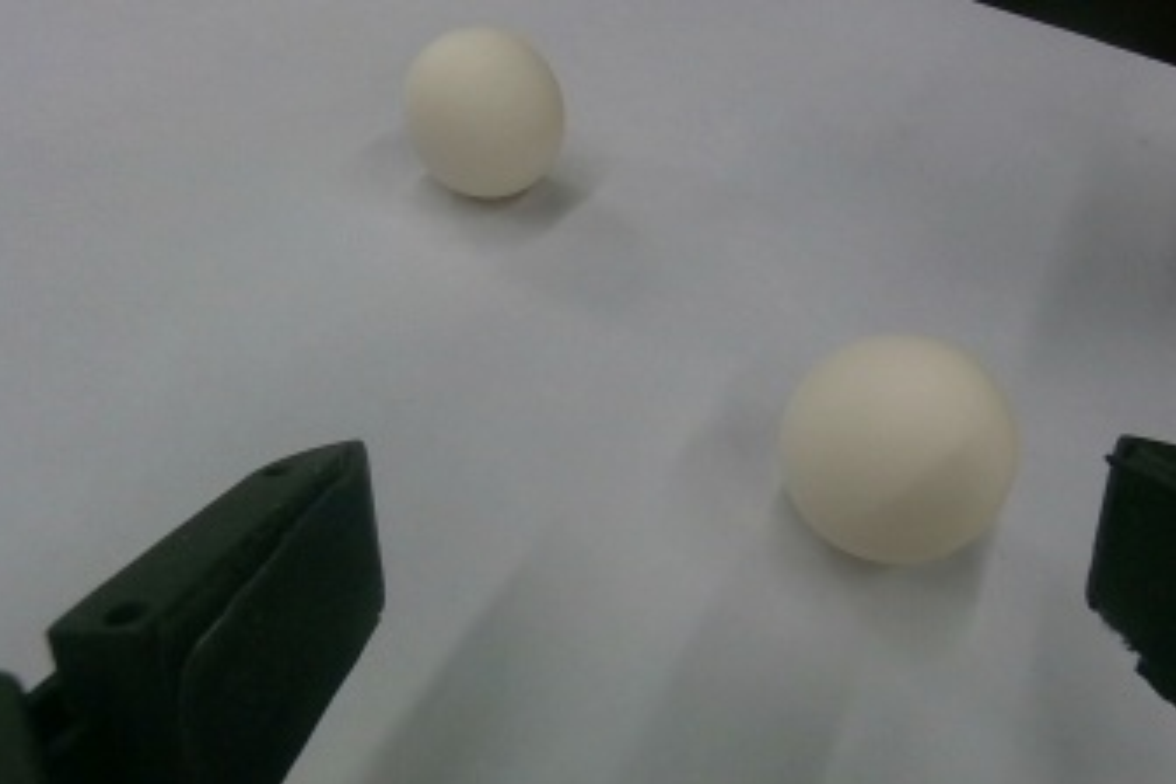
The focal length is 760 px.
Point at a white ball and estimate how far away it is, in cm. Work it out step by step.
Location: (897, 425)
Opposite edges: (782, 449), (1016, 449)
Size in pixels = 1016 − 782 = 234 px
Actual size ≈ 3.8 cm
Distance from the camera = focal length × actual size ÷ size in pixels = 760 × 3.8 ÷ 234 = 12.3 cm
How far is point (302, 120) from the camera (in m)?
0.215
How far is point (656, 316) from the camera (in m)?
0.179
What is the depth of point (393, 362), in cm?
16.0
